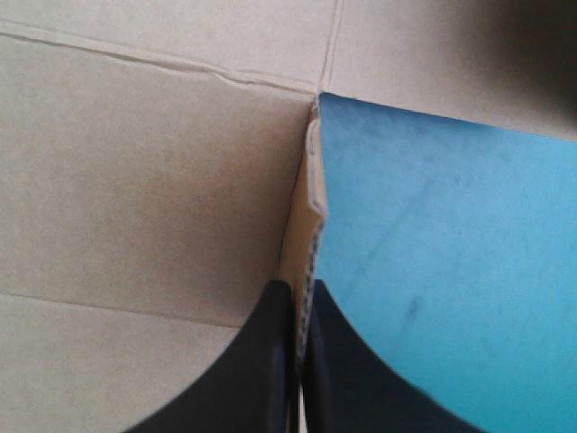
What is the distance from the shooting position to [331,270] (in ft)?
0.638

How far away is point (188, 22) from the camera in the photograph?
168mm

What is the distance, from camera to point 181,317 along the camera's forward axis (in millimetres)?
189

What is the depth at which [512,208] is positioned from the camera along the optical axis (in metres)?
0.199

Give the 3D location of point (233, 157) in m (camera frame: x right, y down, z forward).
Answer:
(-0.022, -0.015, 0.180)

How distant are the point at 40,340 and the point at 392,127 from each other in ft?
0.553

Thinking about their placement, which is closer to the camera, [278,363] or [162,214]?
[278,363]

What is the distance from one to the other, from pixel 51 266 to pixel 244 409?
144 millimetres

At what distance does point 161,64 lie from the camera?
0.557 feet

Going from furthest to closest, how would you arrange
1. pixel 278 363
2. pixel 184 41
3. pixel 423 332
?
pixel 423 332
pixel 184 41
pixel 278 363

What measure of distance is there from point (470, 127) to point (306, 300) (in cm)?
12.6

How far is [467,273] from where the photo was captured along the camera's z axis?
0.203m

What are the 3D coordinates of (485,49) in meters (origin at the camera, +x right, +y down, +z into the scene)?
(0.081, -0.060, 0.184)

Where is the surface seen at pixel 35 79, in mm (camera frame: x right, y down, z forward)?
(-93, -43, 165)

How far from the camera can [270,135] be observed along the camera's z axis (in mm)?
180

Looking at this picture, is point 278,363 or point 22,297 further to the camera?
point 22,297

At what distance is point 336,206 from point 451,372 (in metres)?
0.099

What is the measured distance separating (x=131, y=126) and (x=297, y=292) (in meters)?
0.103

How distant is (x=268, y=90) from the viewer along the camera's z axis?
0.177 metres

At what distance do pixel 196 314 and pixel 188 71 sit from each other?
0.328 feet

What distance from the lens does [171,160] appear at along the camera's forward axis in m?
0.177

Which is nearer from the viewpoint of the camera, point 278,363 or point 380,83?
point 278,363

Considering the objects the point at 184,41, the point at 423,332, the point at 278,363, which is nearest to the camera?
the point at 278,363
